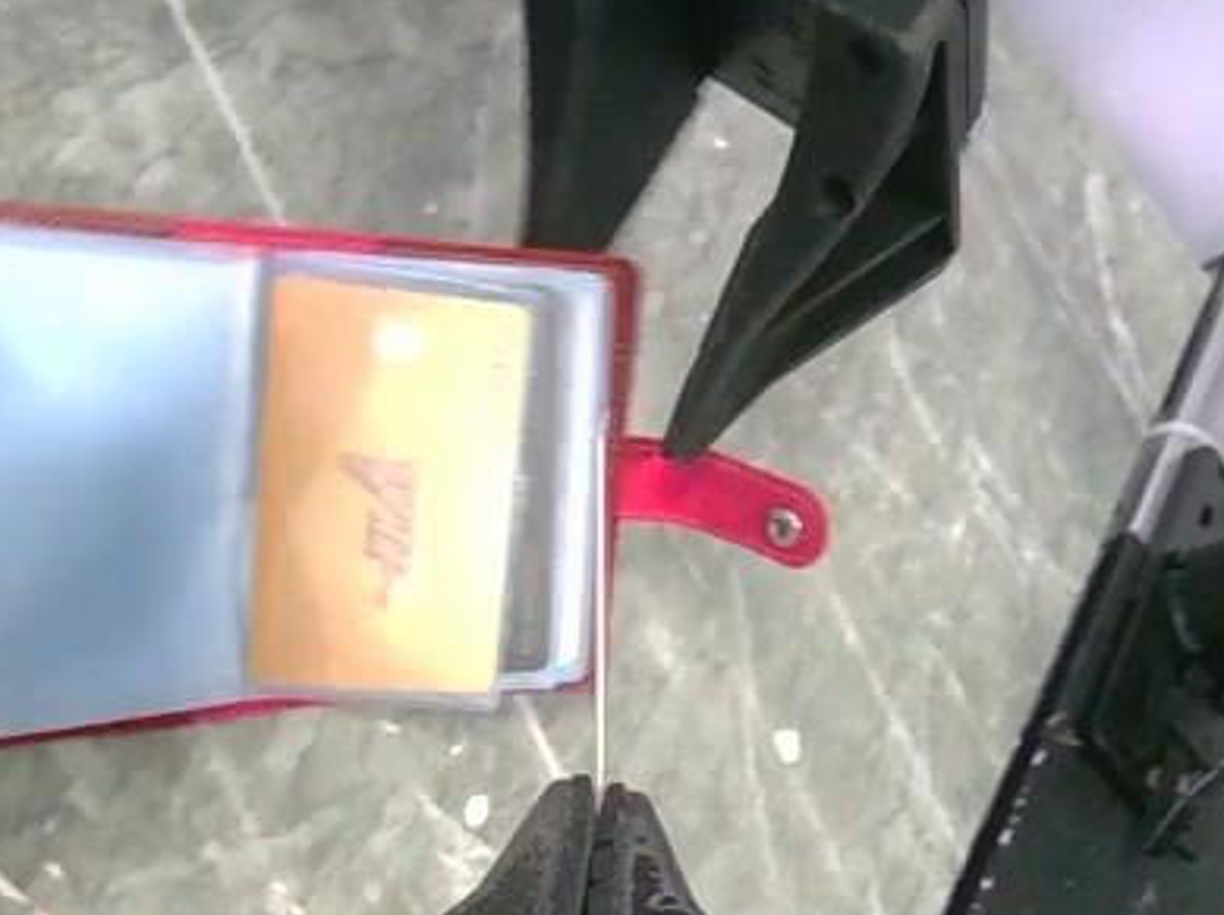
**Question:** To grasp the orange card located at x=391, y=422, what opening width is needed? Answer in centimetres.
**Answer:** 5cm.

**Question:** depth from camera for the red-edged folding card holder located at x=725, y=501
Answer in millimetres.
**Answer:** 334mm.

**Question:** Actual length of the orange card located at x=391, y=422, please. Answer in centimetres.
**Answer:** 9cm.

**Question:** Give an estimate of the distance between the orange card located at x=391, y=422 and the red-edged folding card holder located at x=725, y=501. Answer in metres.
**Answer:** 0.09m.

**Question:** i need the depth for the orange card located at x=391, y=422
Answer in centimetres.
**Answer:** 29cm.

